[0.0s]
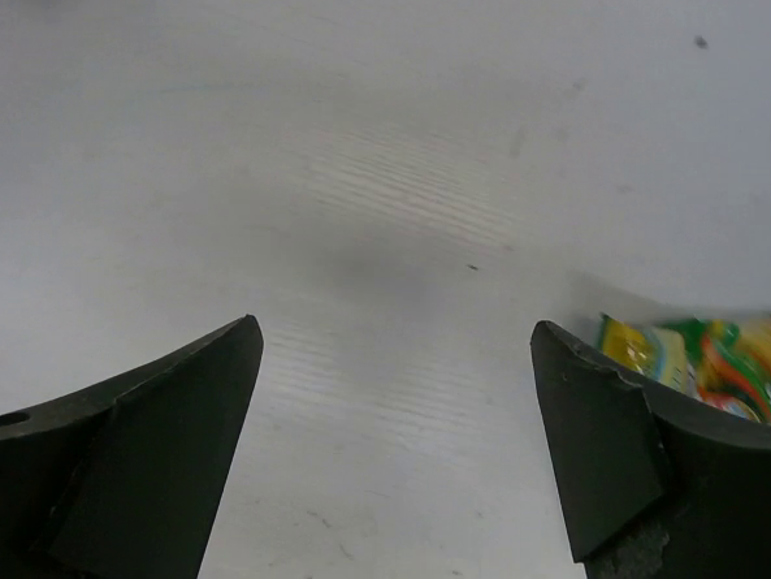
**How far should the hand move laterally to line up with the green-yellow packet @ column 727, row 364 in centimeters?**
right 17.4

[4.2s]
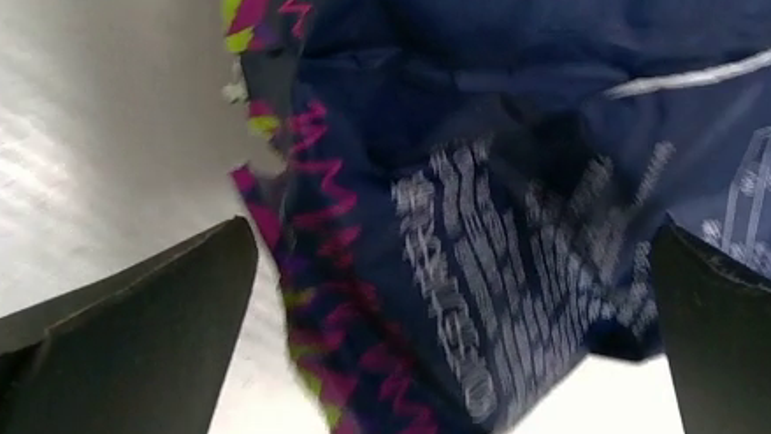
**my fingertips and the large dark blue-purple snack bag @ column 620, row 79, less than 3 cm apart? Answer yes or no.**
No.

